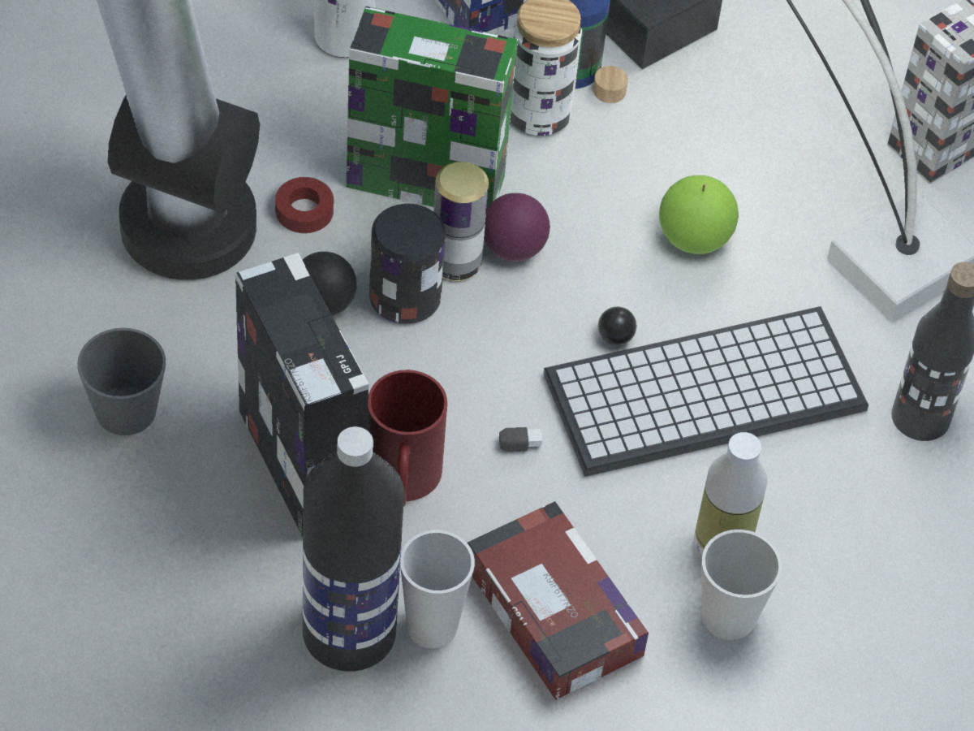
The jar at <545, 65> appears at a camera distance of 2.82 m.
The distance from the camera to the cup at <435, 586> comes out to 2.53 m.
The estimated depth of the surface at <296, 606> from the camera is 2.55 m.
